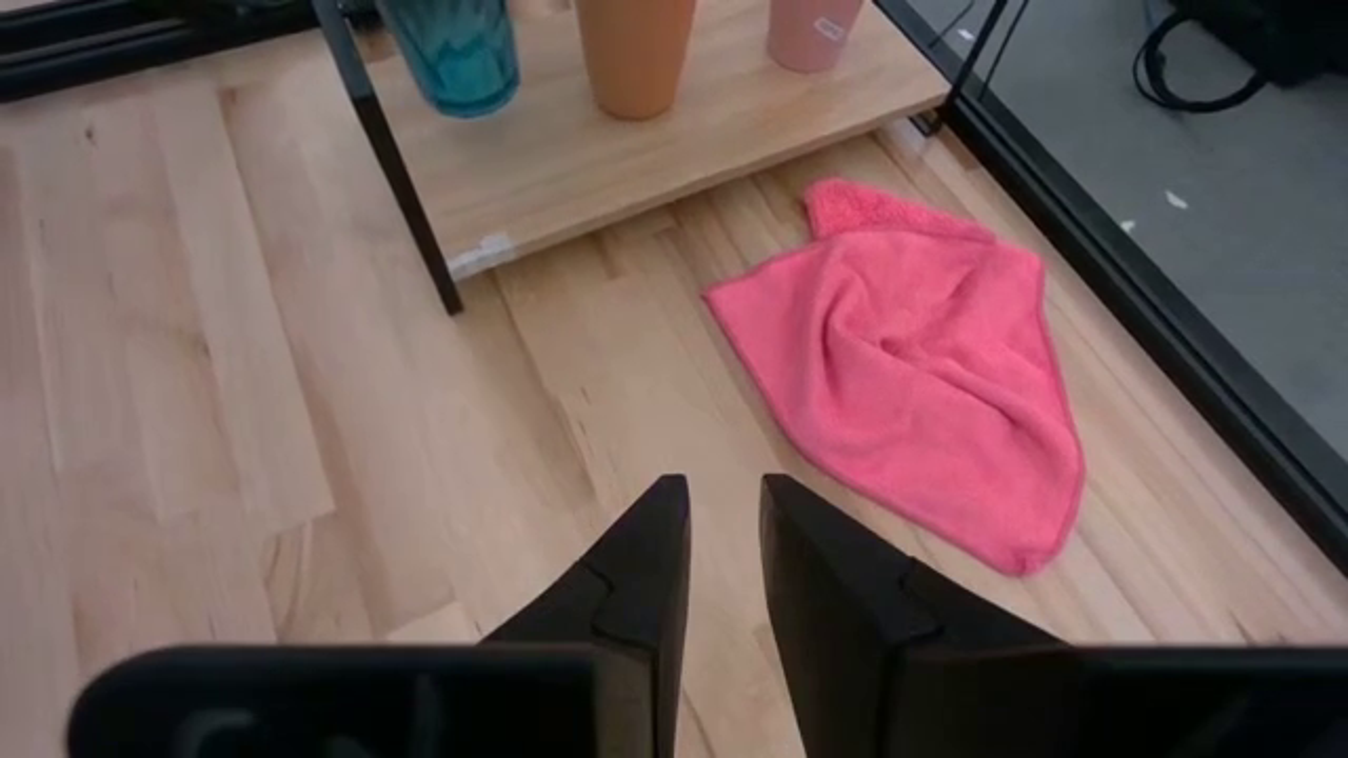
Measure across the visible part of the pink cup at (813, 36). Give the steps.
Actual span ≈ 5.5 cm
Endpoints: (769, 36), (845, 36)
Span in the image = 845 - 769 = 76 px
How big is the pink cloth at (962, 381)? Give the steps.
Actual span ≈ 23.5 cm
Endpoints: (759, 267), (1079, 447)
Span in the image = sqrt((1079 - 759)^2 + (447 - 267)^2) = 367 px
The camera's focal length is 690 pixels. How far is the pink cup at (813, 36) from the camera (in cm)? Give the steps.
Depth = focal length * actual span / span in the image = 690 * 5.5 / 76 = 49.9 cm
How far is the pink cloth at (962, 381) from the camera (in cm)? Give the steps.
Depth = focal length * actual span / span in the image = 690 * 23.5 / 367 = 44.2 cm
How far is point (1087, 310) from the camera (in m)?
0.489
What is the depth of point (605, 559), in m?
0.074
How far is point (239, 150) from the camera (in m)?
0.509
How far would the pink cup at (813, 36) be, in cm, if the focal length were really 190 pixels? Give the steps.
Depth = focal length * actual span / span in the image = 190 * 5.5 / 76 = 13.8 cm
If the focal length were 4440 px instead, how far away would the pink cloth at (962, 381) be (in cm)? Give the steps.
Depth = focal length * actual span / span in the image = 4440 * 23.5 / 367 = 284.3 cm
